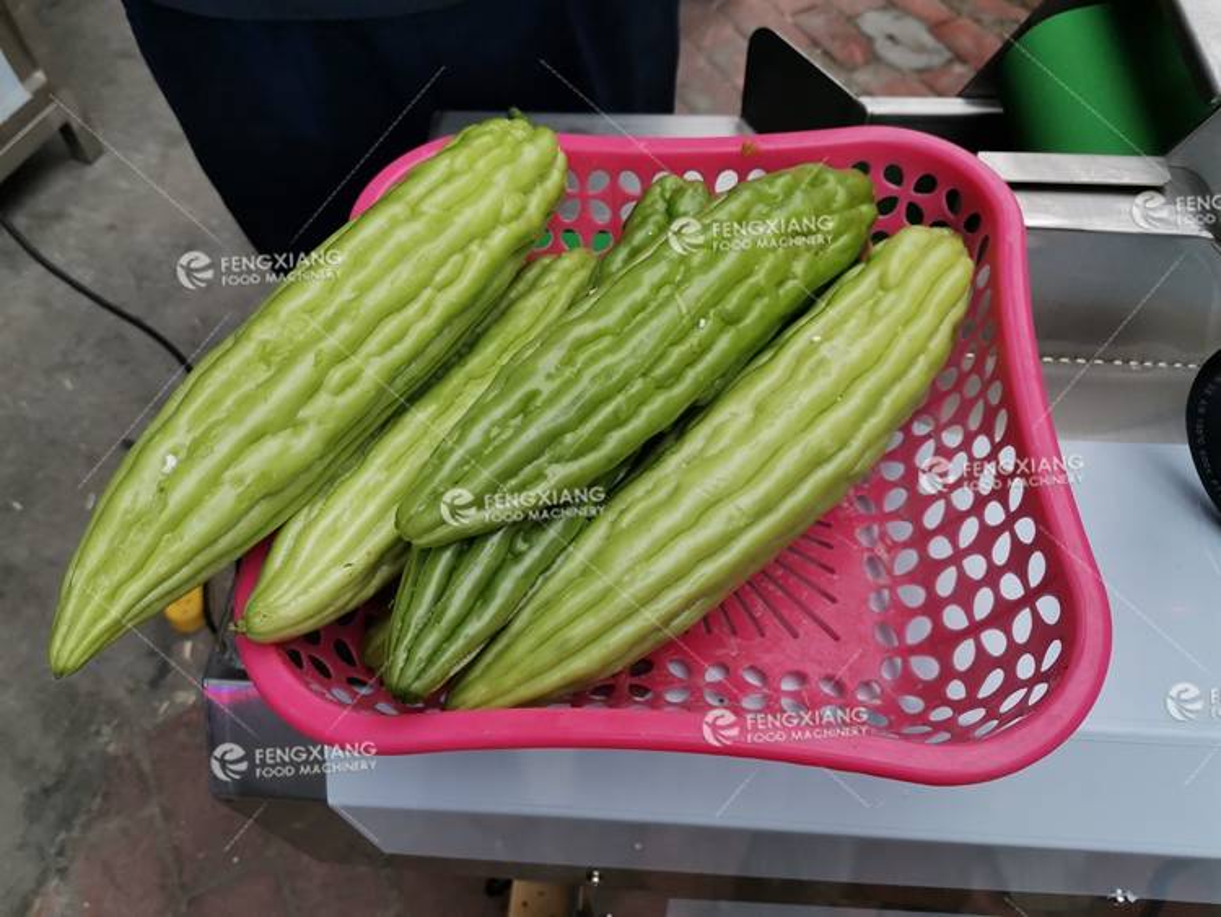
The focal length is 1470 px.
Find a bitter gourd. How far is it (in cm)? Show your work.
Position in the image: (308, 378)
Endpoints: (49, 652), (547, 134)
Size in pixels = √((547 − 49)² + (652 − 134)²) = 719 px
Actual size ≈ 28.1 cm
Distance from the camera = focal length × actual size ÷ size in pixels = 1470 × 28.1 ÷ 719 = 57.5 cm
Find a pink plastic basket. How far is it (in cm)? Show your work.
Position in the image: (868, 583)
Endpoints: (321, 740), (1044, 414)
Size in pixels = √((1044 − 321)² + (740 − 414)²) = 793 px
Actual size ≈ 32.7 cm
Distance from the camera = focal length × actual size ÷ size in pixels = 1470 × 32.7 ÷ 793 = 60.6 cm
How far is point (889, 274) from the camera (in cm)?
60.6
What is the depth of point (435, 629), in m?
0.554
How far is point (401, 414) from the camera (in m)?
0.611
